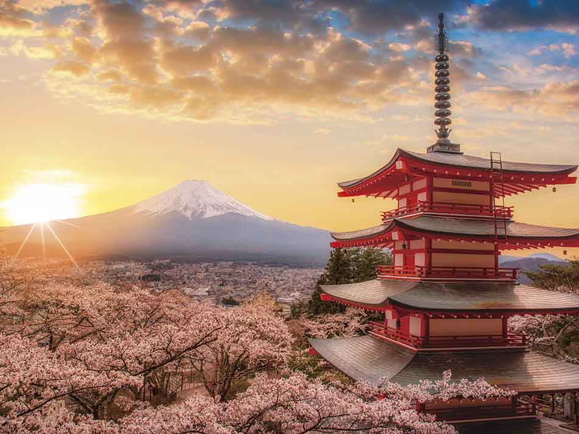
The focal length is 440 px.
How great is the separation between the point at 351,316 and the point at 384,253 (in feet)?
36.3

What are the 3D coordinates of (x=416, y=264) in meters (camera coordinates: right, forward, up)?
(3.79, 13.03, -1.41)

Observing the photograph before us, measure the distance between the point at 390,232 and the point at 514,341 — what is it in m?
4.56

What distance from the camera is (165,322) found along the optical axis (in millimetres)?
17897

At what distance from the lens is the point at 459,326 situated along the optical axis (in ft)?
38.8

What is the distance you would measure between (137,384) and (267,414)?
10.2ft

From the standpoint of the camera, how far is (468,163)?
12.9 m

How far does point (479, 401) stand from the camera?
11076 mm

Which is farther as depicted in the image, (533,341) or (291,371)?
(533,341)

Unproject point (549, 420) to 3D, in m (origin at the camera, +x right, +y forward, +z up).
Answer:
(9.31, 15.79, -7.30)

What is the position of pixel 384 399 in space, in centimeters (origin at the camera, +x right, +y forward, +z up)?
(205, 950, -396)

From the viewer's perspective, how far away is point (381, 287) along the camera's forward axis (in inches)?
537

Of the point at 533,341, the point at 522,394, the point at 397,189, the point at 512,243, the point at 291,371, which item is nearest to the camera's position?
the point at 522,394

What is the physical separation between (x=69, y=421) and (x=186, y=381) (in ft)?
62.6

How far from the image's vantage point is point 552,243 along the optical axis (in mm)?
12419

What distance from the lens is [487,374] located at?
10655 millimetres

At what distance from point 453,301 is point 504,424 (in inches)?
127

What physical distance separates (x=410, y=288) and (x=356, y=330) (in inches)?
612

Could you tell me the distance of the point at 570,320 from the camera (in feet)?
68.1

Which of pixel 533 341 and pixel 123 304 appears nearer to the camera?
pixel 123 304

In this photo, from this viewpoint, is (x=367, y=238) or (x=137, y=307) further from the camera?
(x=137, y=307)

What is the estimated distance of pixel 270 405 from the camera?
8886 millimetres

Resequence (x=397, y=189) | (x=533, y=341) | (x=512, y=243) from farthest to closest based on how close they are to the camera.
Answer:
(x=533, y=341) > (x=397, y=189) > (x=512, y=243)
